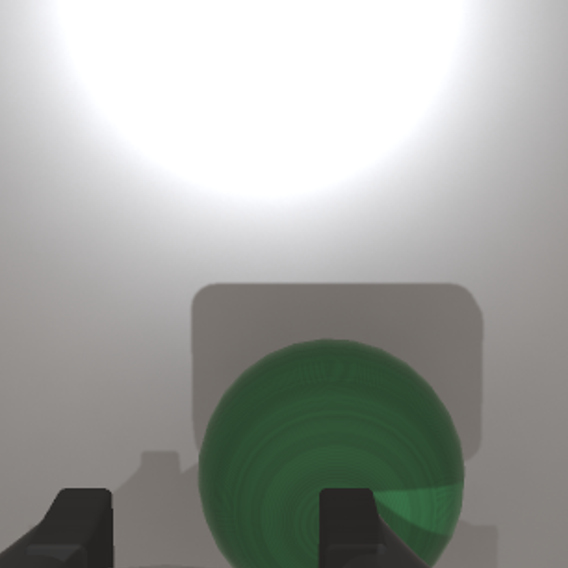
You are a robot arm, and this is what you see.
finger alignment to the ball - 1.8 centimetres to the right, 1.0 centimetres up.
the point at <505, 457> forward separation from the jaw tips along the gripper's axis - 7.2 centimetres.
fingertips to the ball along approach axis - 2.0 centimetres.
